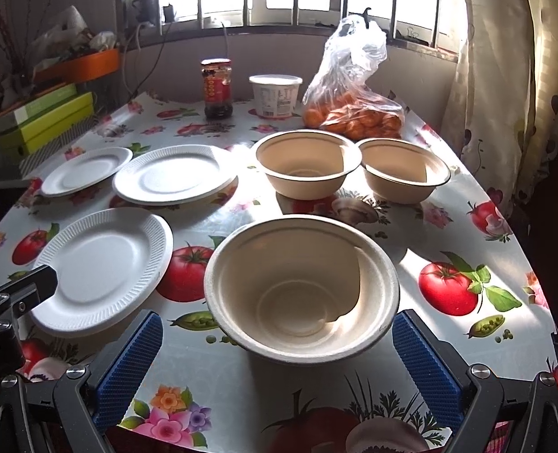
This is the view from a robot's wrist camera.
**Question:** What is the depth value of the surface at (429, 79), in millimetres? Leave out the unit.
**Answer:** 659

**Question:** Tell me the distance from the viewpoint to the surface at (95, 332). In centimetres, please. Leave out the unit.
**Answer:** 17.2

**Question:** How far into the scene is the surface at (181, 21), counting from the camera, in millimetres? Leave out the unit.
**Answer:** 643

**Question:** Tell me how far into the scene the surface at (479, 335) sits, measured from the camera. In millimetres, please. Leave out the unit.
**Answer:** 183

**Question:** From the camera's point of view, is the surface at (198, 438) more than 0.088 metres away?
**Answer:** Yes

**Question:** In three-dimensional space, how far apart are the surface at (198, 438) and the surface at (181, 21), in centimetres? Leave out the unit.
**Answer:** 95.3

